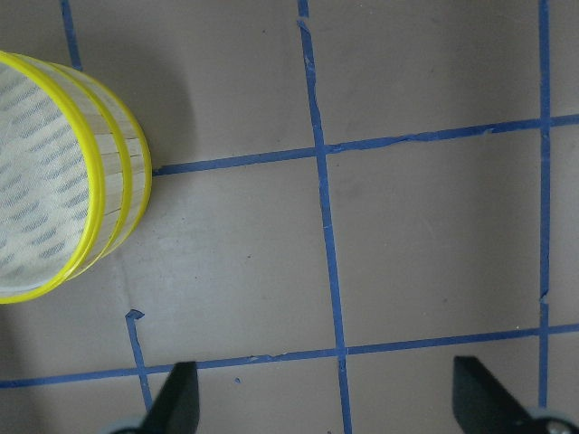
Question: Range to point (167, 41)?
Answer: Maybe 43.0 centimetres.

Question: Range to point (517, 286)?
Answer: Maybe 47.5 centimetres.

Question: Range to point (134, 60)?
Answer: Maybe 43.4 centimetres.

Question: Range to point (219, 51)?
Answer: Maybe 43.0 centimetres.

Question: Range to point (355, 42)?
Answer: Maybe 42.5 centimetres.

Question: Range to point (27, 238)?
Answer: Maybe 38.9 centimetres.

